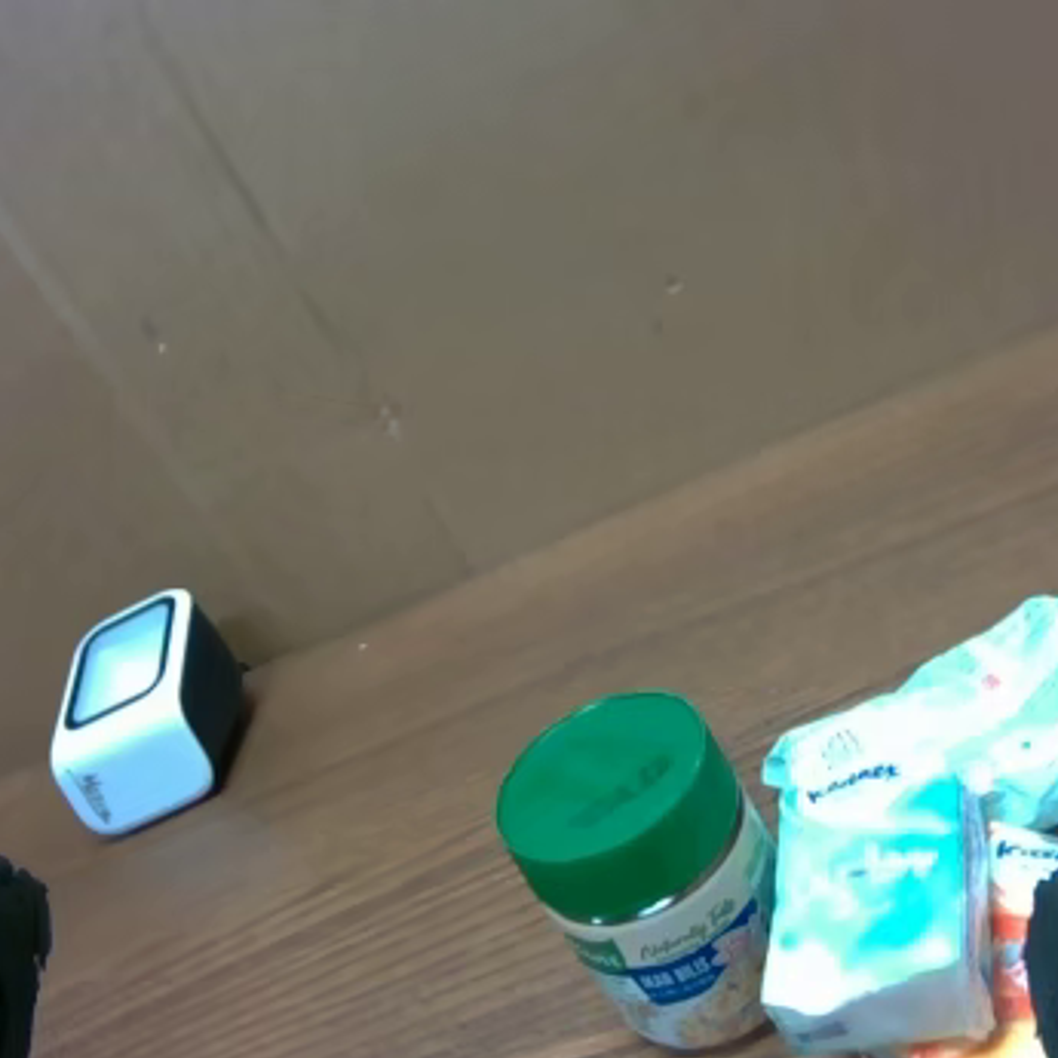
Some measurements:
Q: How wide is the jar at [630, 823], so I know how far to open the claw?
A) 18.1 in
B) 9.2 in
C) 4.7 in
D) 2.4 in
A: D
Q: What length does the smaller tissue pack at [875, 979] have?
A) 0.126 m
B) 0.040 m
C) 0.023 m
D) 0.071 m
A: D
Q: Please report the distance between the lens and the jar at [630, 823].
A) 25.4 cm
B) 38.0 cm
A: A
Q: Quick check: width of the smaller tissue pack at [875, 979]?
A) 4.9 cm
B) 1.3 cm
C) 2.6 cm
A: A
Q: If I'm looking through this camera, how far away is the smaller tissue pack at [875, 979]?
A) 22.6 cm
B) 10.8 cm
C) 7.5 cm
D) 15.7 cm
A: A
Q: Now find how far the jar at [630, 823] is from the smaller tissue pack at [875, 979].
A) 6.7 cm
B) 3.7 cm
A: A
